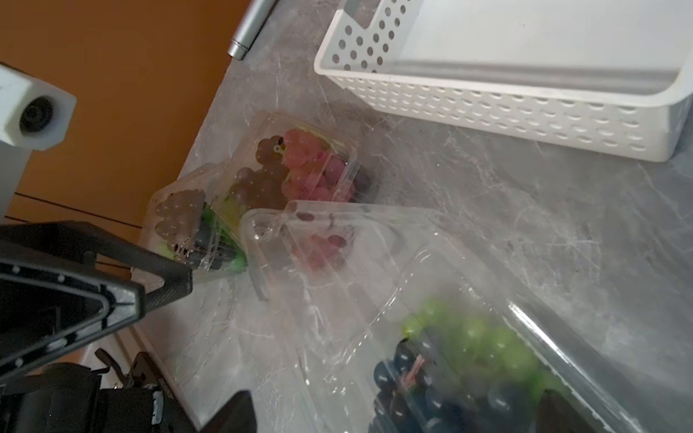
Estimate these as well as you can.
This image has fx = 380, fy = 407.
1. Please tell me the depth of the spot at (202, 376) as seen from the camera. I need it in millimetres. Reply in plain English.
About 479 mm.
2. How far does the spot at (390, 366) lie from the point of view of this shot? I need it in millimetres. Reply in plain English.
About 245 mm from the camera.
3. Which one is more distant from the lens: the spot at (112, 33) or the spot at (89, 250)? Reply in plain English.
The spot at (112, 33) is the farther one.
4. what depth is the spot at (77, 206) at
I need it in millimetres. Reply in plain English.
It's roughly 688 mm from the lens.
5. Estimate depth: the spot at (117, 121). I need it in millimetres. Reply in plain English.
686 mm, roughly.
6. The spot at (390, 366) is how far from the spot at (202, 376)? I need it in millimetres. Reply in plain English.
About 317 mm apart.
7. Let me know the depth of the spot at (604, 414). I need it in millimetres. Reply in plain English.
201 mm from the camera.
